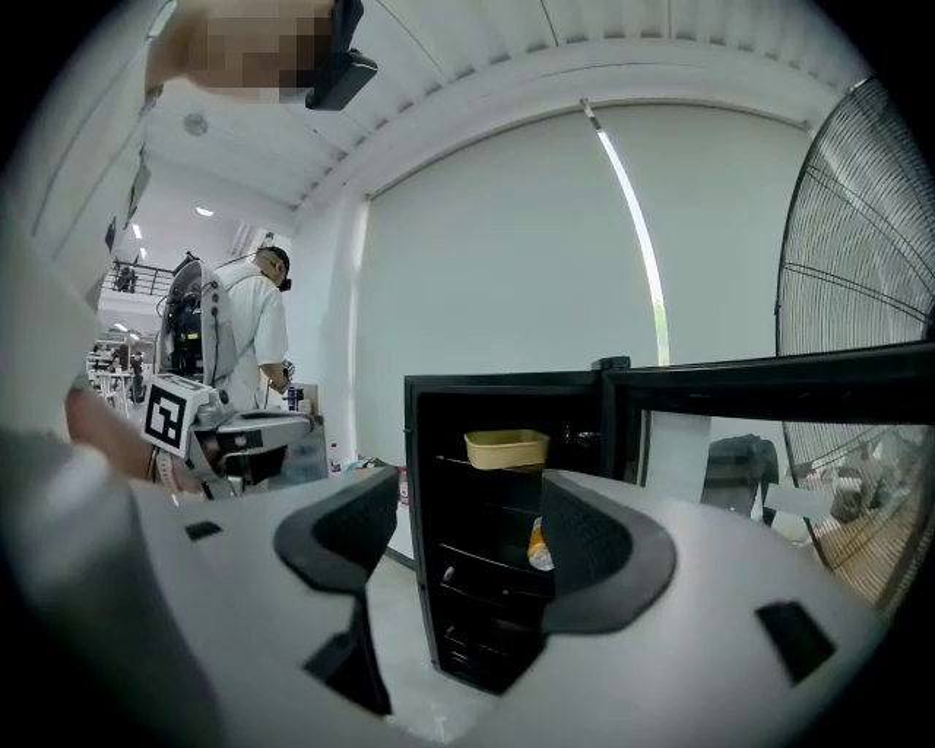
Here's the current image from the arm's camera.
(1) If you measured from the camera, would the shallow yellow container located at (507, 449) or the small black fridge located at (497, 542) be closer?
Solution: The nearer one is the shallow yellow container.
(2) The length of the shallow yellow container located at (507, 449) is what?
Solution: Probably 154 mm.
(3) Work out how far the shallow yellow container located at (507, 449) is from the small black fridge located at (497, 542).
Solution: It's about 418 mm.
